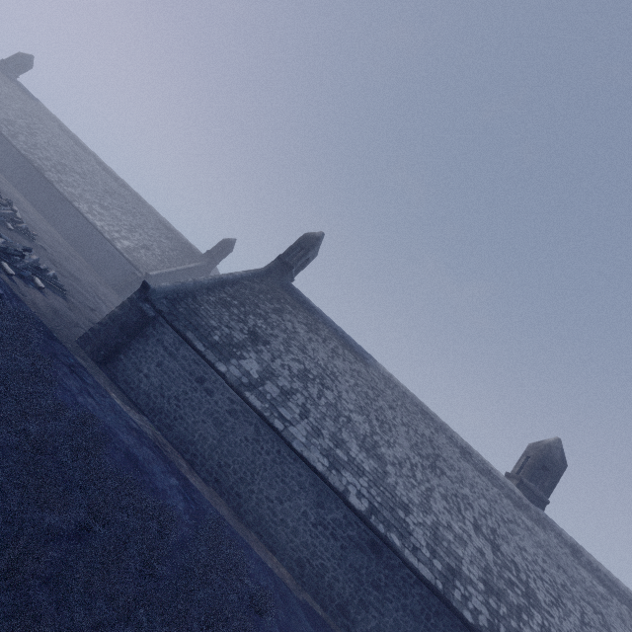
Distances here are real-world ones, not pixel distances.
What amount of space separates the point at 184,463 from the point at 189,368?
10.7 feet

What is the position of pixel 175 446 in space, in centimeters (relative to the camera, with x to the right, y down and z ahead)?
(-496, 461, 1113)

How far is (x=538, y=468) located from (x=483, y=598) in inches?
383

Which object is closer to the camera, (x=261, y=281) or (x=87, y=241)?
(x=261, y=281)

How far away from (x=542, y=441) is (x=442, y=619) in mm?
12990

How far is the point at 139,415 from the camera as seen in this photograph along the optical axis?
10906 mm

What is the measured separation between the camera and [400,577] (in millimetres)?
10383

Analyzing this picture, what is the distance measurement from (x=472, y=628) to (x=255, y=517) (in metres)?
7.63

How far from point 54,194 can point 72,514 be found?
1510 inches

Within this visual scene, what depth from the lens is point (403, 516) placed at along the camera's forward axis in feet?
38.0

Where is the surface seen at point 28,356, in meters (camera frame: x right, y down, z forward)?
(-6.88, 0.98, 7.55)

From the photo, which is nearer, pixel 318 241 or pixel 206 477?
pixel 206 477

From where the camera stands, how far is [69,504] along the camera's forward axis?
15.6 feet

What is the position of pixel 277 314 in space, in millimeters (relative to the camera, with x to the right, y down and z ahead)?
(-2004, -78, 16656)

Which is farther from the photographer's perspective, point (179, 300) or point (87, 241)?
point (87, 241)

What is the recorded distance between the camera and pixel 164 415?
37.4ft

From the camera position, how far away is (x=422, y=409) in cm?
1809

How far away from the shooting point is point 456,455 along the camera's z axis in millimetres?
16703

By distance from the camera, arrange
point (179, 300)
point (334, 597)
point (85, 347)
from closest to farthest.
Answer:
point (334, 597) < point (85, 347) < point (179, 300)

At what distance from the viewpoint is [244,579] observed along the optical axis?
717cm

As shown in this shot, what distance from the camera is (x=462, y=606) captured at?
1024 cm

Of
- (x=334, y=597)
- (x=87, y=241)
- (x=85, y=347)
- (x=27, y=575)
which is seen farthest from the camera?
(x=87, y=241)

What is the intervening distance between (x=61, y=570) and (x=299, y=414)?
868 cm
